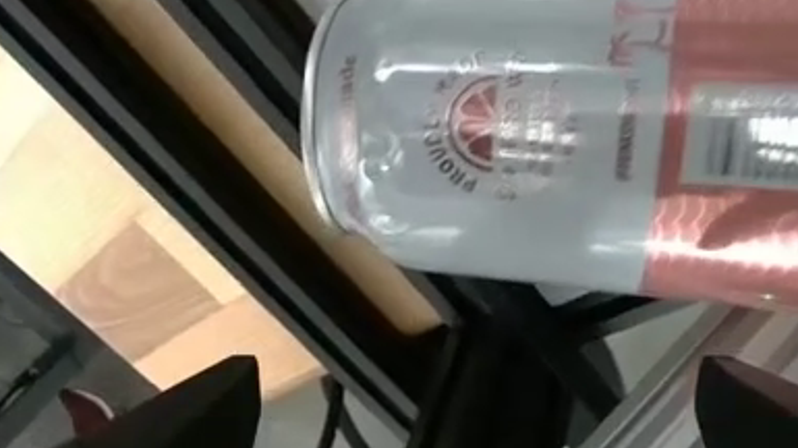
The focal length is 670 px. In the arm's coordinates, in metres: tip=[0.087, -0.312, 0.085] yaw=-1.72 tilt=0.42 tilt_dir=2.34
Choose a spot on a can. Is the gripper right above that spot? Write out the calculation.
Can: pixel (751, 133)
Spot straight below the gripper: (499, 279)
Error right in the picture ≈ 0.036 m
Error up in the picture ≈ 0.034 m
Picture right, in the arm's axes = (cos(yaw), sin(yaw)) = (cos(-1.72), sin(-1.72)) = (-0.149, -0.989)
Picture up, in the arm's axes = (-sin(yaw), cos(yaw)) = (0.989, -0.149)
Move = error right × picture right + error up × picture up = 0.036 × (-0.149, -0.989) + 0.034 × (0.989, -0.149) = (0.028, -0.041) m
Target = tip + move = (0.087, -0.312) + (0.028, -0.041) = (0.115, -0.353) m
Length of the move = √(0.028² + (-0.041)²) = 0.050 m
Lined up (within 0.02 m)? 0.050 ≥ 0.02, so no
